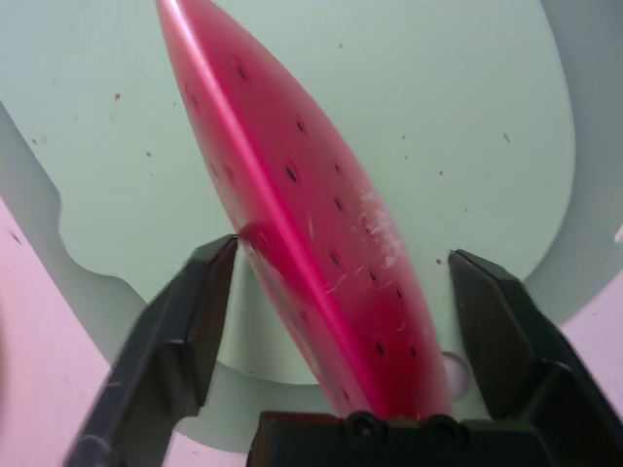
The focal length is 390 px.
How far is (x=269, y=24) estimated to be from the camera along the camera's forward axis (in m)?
0.14

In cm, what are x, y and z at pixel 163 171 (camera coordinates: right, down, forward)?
(-5.5, -2.4, 14.3)

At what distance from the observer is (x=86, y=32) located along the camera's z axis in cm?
14.4

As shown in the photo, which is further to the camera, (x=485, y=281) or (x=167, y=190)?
(x=167, y=190)

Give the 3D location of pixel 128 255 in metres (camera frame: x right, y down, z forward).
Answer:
(-0.070, 0.008, 0.147)

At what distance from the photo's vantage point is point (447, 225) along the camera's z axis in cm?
13.2

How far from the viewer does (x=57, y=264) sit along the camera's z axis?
156 millimetres

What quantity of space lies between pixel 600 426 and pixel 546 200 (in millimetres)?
81

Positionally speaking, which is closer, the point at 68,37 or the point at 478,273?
the point at 478,273

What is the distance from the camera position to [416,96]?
0.428 feet

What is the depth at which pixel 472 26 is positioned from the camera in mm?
127

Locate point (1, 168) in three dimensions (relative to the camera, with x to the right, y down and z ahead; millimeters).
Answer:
(-127, -27, 156)

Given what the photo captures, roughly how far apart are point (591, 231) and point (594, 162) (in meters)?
0.02

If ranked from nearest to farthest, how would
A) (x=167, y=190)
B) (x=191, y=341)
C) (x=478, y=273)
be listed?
(x=191, y=341) < (x=478, y=273) < (x=167, y=190)

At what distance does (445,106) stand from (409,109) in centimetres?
1.2

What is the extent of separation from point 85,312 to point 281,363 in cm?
8.3

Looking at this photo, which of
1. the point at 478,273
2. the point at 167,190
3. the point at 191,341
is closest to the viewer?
the point at 191,341

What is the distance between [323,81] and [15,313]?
0.516 feet

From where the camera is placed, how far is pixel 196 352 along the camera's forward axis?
0.08 meters

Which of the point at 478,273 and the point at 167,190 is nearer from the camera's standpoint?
the point at 478,273

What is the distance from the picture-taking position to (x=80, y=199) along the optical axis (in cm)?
14.9

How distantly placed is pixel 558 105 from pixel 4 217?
0.21m

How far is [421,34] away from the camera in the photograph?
0.424 ft
